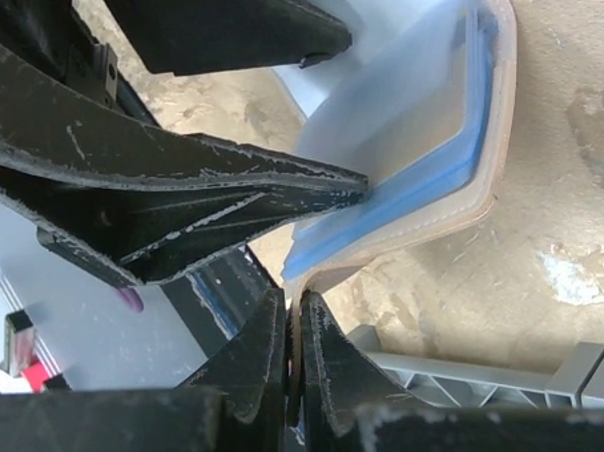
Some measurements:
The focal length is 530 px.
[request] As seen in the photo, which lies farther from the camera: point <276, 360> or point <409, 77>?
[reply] point <409, 77>
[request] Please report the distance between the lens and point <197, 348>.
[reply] 385 millimetres
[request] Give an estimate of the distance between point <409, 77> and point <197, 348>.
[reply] 278 millimetres
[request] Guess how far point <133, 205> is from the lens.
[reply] 151 millimetres
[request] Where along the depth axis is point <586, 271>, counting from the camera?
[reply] 175 millimetres
